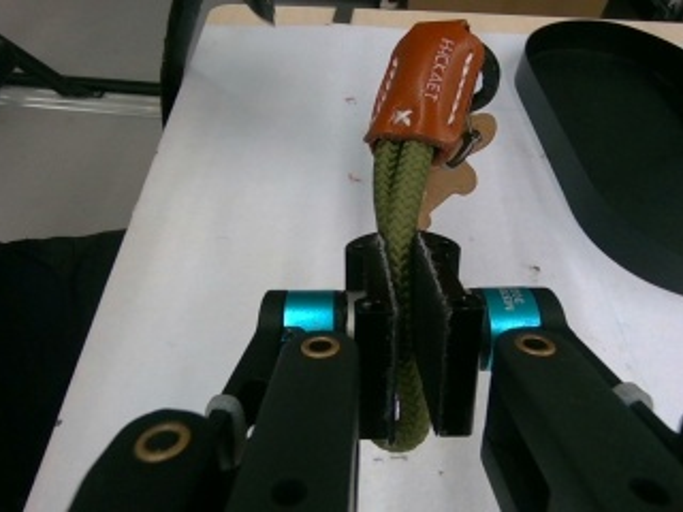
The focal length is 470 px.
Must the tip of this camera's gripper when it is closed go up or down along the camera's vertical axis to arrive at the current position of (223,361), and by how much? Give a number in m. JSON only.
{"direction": "down", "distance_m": 0.049}

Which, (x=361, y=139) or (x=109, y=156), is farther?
(x=109, y=156)

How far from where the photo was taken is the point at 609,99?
0.41 meters

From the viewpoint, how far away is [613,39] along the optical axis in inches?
17.49

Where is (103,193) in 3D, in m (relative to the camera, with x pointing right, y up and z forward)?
(-0.560, 0.148, 1.099)

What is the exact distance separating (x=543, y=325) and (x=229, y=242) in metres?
0.24

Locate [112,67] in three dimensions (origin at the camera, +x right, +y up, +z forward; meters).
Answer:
(-0.686, 0.565, 1.391)

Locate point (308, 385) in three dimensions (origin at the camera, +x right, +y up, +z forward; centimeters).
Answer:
(-0.4, -1.7, 6.1)

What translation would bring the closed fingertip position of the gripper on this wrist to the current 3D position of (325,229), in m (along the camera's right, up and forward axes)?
(-0.021, 0.024, 0.189)

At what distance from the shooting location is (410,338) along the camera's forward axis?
9.7 cm

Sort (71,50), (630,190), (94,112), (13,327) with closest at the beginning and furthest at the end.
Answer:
(630,190) < (13,327) < (94,112) < (71,50)

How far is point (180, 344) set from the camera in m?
0.25

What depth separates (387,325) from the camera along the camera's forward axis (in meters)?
0.08

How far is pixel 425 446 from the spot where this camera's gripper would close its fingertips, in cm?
14.0

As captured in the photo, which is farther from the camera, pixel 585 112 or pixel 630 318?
pixel 585 112

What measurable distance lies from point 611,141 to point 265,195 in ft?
0.92

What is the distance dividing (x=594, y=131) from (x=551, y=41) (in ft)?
0.40

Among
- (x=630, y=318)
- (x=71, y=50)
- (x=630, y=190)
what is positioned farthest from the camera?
(x=71, y=50)

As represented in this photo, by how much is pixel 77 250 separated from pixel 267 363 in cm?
42.5

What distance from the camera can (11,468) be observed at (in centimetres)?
33.2

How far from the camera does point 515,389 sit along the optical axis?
0.206 feet

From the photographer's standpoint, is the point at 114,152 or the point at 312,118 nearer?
the point at 312,118

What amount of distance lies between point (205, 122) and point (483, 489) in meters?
0.31

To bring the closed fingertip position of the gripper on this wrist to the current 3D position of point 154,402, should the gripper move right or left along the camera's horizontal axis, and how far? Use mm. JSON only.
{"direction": "left", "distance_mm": 102}

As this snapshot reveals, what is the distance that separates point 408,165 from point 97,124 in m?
1.38

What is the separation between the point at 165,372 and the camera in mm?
238

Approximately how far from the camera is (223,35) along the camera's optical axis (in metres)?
0.45
